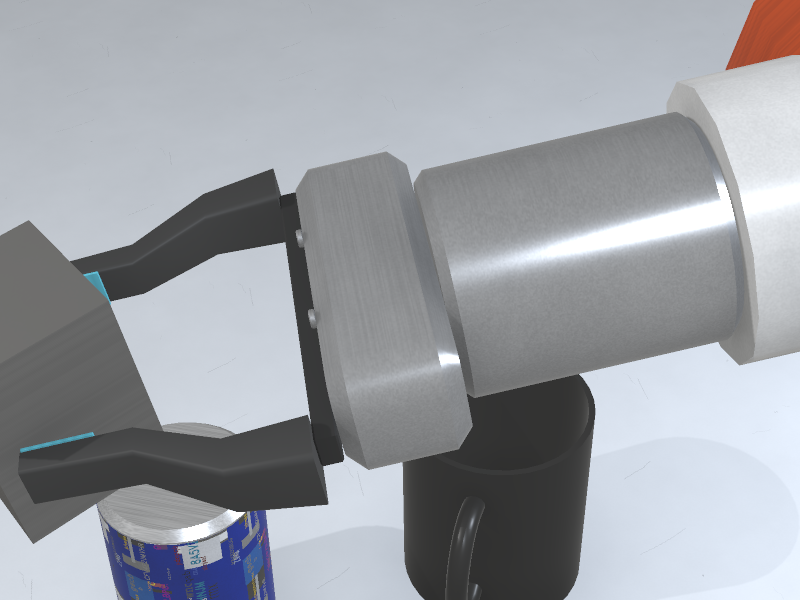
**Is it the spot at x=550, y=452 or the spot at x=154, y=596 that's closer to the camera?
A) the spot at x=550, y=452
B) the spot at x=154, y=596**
B

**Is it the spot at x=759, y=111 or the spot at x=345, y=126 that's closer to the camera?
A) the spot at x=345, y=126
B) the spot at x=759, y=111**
B

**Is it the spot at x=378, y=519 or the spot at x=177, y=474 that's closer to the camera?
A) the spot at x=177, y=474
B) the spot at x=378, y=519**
A

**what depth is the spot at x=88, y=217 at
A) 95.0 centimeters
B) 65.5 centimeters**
A

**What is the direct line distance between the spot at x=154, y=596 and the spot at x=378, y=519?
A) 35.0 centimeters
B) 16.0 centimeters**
B

